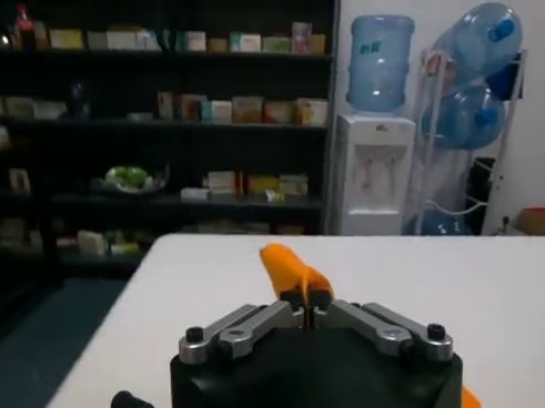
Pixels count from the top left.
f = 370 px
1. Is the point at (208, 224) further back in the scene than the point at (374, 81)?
Yes
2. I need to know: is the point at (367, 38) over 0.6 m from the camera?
Yes
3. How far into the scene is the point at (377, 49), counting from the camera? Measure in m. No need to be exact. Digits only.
1.5
